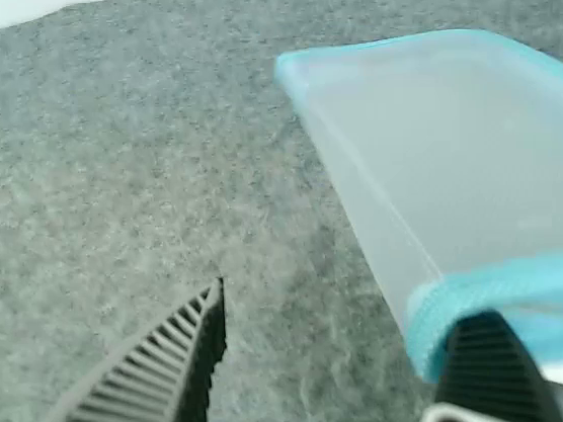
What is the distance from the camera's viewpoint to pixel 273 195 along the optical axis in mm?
242

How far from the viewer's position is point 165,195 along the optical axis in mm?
253

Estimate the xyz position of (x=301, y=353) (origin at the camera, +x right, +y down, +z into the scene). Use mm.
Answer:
(9, 62, 198)

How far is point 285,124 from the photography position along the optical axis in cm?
26.7

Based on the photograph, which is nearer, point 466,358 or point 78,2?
point 466,358

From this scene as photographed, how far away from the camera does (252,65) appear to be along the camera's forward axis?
300mm

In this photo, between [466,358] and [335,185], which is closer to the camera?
[466,358]

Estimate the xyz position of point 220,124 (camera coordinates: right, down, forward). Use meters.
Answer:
(-0.037, -0.052, 0.275)

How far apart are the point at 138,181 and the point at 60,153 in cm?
6.1

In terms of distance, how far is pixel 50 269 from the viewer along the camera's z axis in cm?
23.8

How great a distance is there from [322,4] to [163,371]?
0.30 metres

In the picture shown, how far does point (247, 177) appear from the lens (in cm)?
25.1

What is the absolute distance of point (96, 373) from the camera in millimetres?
88

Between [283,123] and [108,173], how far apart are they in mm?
106

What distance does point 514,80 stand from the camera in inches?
10.32

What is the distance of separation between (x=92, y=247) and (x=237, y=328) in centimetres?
9.4

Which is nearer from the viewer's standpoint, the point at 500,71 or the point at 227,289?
the point at 227,289
